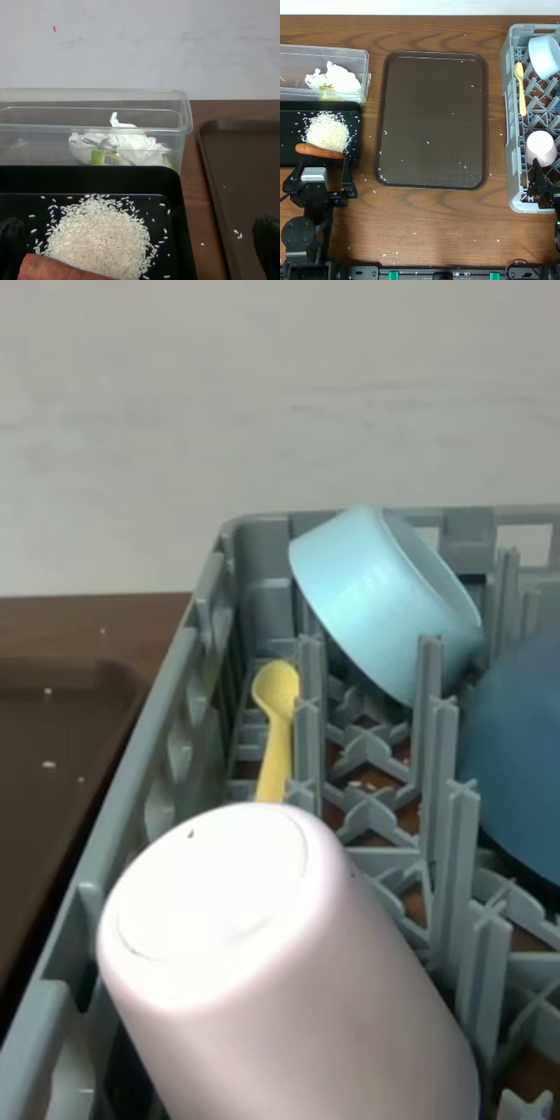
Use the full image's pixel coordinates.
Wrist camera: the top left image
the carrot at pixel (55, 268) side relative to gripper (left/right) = left
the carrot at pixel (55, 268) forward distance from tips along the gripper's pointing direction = 8.1 cm
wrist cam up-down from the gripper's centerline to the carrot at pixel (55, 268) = down 13.0 cm
